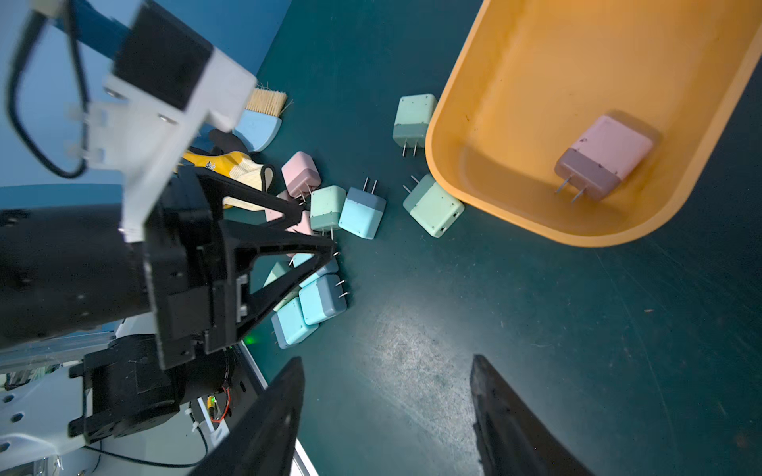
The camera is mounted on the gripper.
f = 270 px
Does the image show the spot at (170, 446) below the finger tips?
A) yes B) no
A
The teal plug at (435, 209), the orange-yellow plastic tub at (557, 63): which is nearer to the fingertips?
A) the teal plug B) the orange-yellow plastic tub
A
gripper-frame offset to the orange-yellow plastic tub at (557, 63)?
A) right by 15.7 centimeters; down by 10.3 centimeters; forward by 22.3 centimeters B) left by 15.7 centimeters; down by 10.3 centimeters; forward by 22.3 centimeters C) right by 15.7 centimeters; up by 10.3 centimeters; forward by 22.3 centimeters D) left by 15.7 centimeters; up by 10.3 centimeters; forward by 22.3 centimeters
C
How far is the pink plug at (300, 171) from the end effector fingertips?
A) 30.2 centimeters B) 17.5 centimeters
A
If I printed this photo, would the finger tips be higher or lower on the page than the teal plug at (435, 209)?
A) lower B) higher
A
